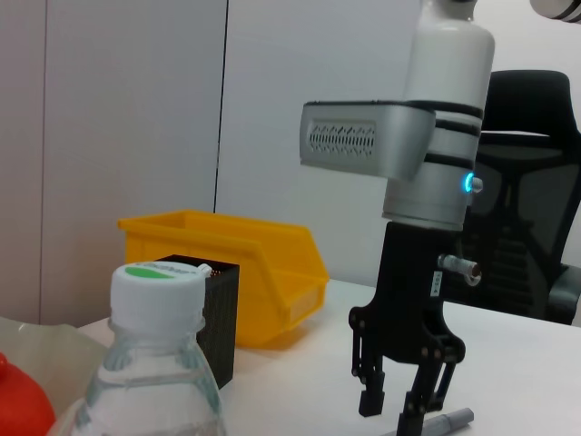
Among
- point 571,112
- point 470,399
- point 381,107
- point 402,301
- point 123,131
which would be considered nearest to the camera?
point 381,107

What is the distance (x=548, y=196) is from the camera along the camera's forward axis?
163.3 cm

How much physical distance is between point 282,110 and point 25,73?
440mm

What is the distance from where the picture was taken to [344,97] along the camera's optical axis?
0.889 metres

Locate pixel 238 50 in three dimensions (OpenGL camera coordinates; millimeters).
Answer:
(-76, 283, -924)

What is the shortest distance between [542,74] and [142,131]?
1353 millimetres

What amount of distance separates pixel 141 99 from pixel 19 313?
1.026ft

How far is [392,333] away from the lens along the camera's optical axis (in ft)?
1.200

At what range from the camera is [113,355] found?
0.190 metres

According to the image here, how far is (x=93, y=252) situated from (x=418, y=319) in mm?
471

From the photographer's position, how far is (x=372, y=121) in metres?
0.324

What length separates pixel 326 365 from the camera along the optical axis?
1.860 ft

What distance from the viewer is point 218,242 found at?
0.576 metres

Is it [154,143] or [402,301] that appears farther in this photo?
[154,143]

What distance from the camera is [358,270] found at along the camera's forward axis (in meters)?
0.925

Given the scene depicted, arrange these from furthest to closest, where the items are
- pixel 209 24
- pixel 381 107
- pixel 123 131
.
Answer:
1. pixel 209 24
2. pixel 123 131
3. pixel 381 107

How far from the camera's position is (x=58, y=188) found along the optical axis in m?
0.628

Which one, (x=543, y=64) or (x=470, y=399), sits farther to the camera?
(x=543, y=64)

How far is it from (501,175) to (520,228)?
7.15 inches

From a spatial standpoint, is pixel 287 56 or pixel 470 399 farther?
pixel 287 56

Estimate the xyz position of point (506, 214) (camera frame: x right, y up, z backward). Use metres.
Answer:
(0.678, 0.017, -1.702)

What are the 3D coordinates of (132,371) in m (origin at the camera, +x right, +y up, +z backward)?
(-0.051, -0.051, -0.186)

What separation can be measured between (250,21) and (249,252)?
502mm
